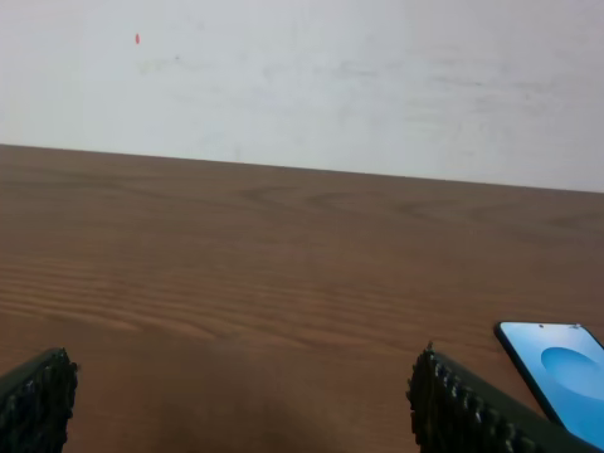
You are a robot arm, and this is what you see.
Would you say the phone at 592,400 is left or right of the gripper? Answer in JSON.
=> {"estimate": "right"}
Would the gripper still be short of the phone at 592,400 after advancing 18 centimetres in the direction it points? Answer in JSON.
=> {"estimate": false}
